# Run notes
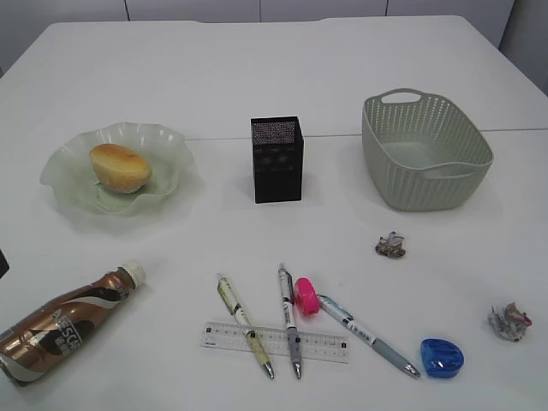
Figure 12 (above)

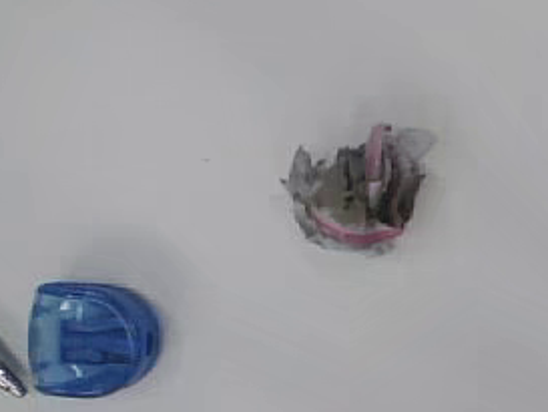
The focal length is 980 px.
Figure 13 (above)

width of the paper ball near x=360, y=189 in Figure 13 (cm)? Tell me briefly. Something like 3.9 cm.
